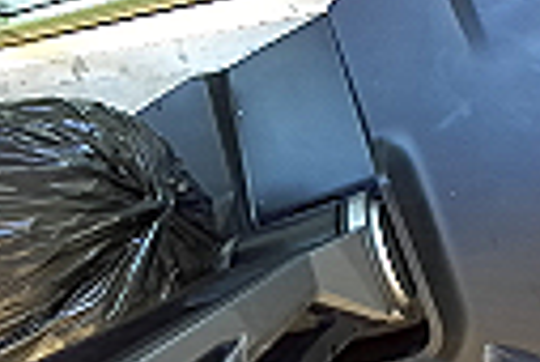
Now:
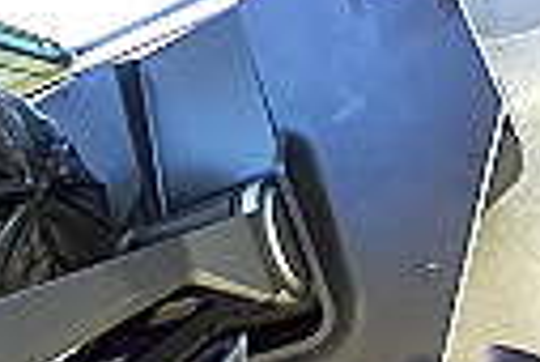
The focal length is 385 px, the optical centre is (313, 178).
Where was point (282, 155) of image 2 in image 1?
[382, 166]
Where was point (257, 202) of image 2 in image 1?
[363, 217]
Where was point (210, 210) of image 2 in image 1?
[310, 223]
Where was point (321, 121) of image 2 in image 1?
[422, 129]
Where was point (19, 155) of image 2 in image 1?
[150, 175]
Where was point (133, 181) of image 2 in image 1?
[227, 190]
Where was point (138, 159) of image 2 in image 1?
[229, 168]
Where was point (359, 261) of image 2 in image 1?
[469, 278]
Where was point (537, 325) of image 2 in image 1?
out of view
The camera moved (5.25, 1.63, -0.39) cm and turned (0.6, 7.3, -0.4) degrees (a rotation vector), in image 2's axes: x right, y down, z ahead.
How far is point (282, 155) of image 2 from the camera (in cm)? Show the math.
Match in image 1: (382, 166)
Lens distortion: small
With the camera's turn undone = (382, 166) rotated by (-0.6, -7.3, 0.4) degrees = (332, 170)
Shift in x = 332 - 282 = 50 px
Pixels from centre = 332 - 313 = 19 px
Depth = (focal length * move right - pixels from centre * move ahead) / shift = (385 * 5.25 - 19 * (-0.39)) / 50 = (2021.25 - (-7.41)) / 50 = 2028.66 / 50 = 40.6 cm
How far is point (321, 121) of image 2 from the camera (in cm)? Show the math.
Match in image 1: (422, 129)
Lens distortion: small
With the camera's turn undone = (422, 129) rotated by (-0.6, -7.3, 0.4) degrees = (371, 135)
Shift in x = 371 - 321 = 50 px
Pixels from centre = 371 - 313 = 58 px
Depth = (focal length * move right - pixels from centre * move ahead) / shift = (385 * 5.25 - 58 * (-0.39)) / 50 = (2021.25 - (-22.62)) / 50 = 2043.87 / 50 = 40.9 cm
